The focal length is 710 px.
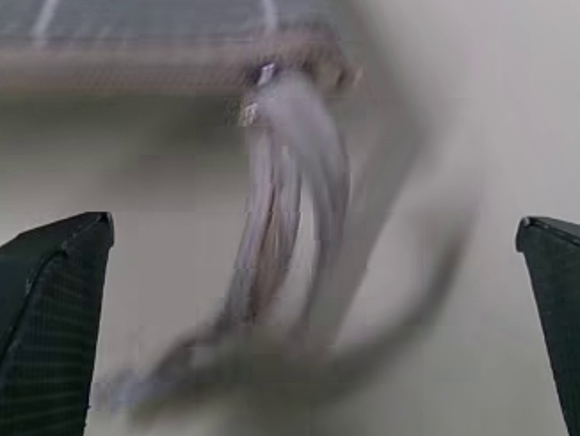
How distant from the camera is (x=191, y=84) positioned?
10.8cm

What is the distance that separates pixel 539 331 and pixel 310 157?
0.047 meters

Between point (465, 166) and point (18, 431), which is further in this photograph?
point (465, 166)

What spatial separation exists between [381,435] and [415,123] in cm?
6.9

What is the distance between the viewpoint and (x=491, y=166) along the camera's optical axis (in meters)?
0.143

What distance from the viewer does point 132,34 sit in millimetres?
108

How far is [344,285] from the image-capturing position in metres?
0.127

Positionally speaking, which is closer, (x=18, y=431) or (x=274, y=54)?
(x=18, y=431)

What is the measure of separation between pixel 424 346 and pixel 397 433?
0.016 meters

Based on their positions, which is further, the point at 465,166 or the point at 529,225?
the point at 465,166

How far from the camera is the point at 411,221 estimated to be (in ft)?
0.444

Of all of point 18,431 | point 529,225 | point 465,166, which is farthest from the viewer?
point 465,166

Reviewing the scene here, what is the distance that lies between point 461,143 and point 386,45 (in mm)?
34

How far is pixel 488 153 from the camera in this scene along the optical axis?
14.5 cm

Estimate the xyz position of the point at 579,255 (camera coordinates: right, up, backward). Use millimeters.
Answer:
(35, -4, -88)

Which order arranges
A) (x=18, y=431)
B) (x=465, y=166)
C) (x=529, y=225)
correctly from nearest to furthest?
(x=18, y=431) → (x=529, y=225) → (x=465, y=166)

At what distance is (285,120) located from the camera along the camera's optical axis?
106 mm

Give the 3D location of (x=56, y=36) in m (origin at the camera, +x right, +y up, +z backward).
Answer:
(-0.037, 0.029, -0.107)

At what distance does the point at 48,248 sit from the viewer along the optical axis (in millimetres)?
78

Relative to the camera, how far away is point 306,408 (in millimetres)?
113

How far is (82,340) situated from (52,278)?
1.4 cm

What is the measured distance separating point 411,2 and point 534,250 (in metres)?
0.097

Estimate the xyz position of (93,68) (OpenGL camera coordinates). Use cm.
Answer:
(-3.0, 2.3, -10.6)
